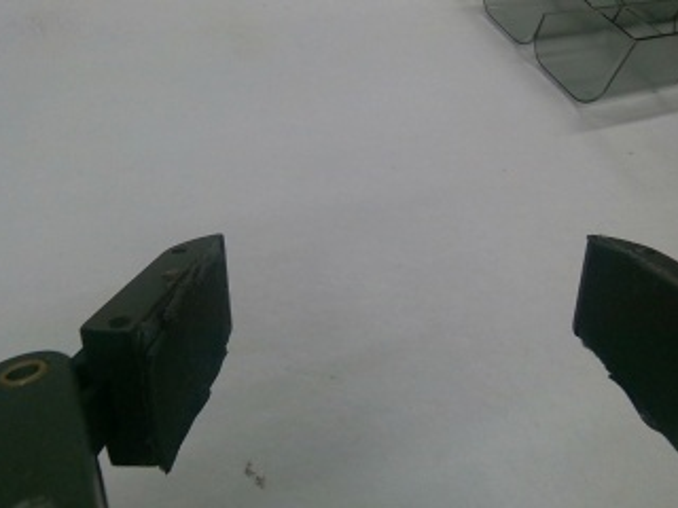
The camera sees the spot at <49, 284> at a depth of 0.168 metres.
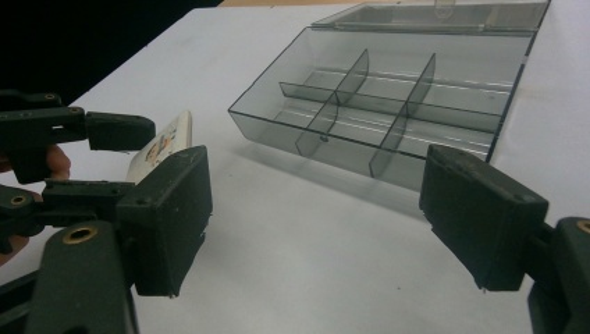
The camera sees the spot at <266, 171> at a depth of 0.248 metres.
